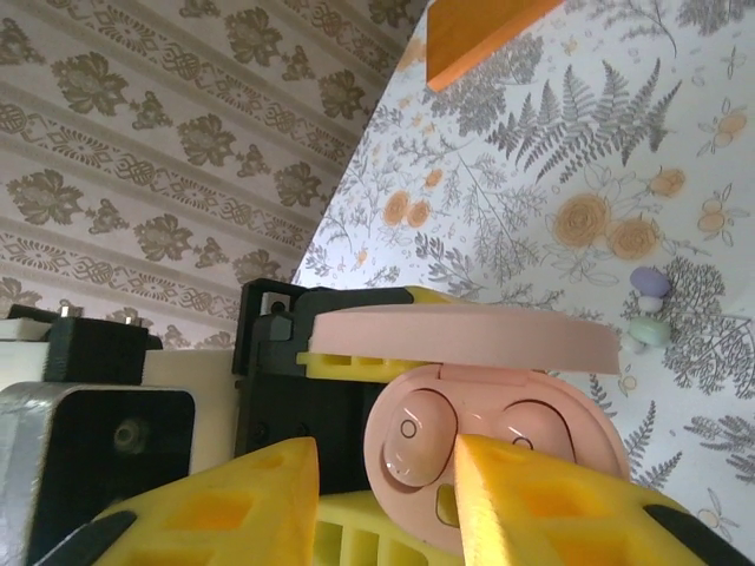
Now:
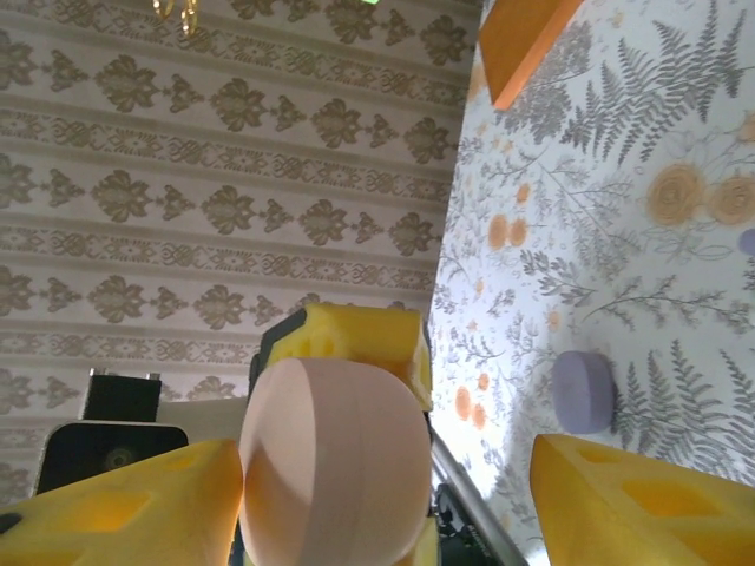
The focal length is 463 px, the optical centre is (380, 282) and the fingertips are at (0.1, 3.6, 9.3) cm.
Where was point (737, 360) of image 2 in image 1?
[599, 374]
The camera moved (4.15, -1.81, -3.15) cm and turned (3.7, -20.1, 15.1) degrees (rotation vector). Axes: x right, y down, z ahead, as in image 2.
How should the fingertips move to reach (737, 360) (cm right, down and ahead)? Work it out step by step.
Same point in image 1: (599, 374)
Lens distortion: small
Corrected for the turn = (599, 374) rotated by (-3.7, 20.1, -15.1) degrees = (883, 332)
Disparity in x = 883 - 737 = 146 px
Pixels from centre = 883 - 380 = 503 px
Depth = (focal length * move right - pixels from centre * move ahead) / disparity = (463 * 4.15 - 503 * (-3.15)) / 146 = (1921.45 - (-1584.45)) / 146 = 3505.9 / 146 = 24.0 cm
Right of the camera ~ 18.8 cm
Down from the camera ~ 4.1 cm
Offset = (right, down, depth) - fingertips = (18.8, 4.1, 24.0) - (0.1, 3.6, 9.3) = (18.7, 0.5, 14.7) cm
Between the fingers? no
